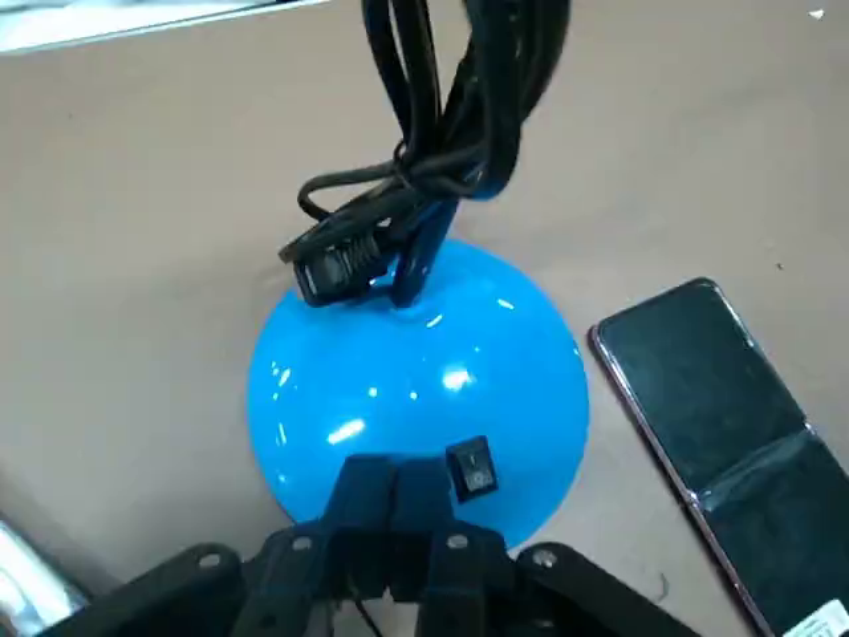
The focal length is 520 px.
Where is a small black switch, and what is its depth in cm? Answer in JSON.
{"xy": [471, 467], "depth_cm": 17.3}
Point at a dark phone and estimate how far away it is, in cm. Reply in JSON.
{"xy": [723, 425], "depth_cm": 22.4}
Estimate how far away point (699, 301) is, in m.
0.246
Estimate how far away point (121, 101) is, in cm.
24.4
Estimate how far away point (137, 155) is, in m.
0.235
